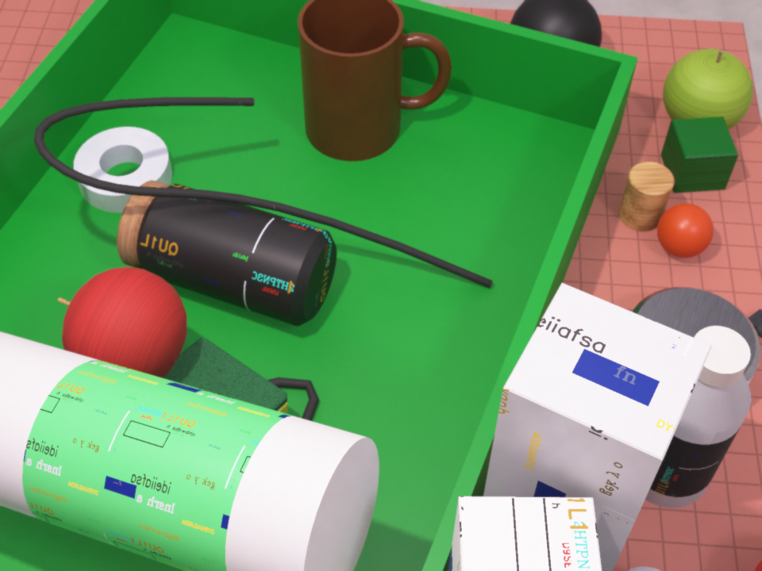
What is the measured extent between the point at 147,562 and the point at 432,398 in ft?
0.668

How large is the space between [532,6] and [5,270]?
17.28 inches

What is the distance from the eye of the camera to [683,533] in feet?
2.153

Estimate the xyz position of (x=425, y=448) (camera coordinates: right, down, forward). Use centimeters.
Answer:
(2.8, 10.2, 68.6)

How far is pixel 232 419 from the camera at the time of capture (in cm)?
52.8

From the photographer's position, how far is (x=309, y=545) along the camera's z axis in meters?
0.491

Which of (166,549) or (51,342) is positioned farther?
(51,342)

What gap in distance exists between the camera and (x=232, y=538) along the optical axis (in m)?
0.501

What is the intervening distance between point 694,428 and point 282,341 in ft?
0.914

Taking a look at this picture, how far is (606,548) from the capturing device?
1.725 ft

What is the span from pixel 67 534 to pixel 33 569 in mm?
27

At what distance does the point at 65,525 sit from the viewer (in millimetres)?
551

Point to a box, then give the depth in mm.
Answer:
(593, 411), 460 mm

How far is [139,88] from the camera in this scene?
88.0cm

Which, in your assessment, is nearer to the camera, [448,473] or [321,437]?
[321,437]

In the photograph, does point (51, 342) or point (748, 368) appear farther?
point (51, 342)

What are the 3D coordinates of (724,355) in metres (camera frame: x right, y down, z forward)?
(0.179, 0.037, 0.572)

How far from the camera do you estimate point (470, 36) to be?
2.724 feet
